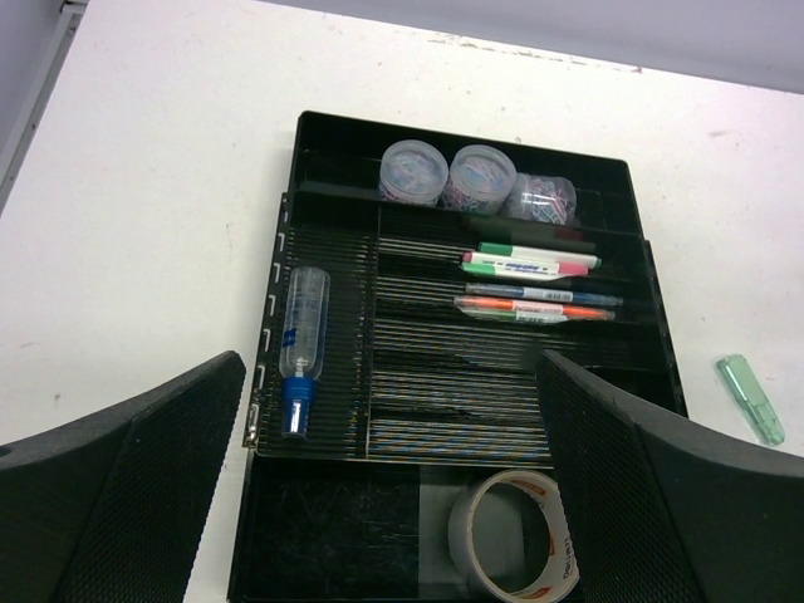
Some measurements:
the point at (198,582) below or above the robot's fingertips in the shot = below
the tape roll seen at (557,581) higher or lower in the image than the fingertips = lower
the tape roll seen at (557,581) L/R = right
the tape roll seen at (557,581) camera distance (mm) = 327
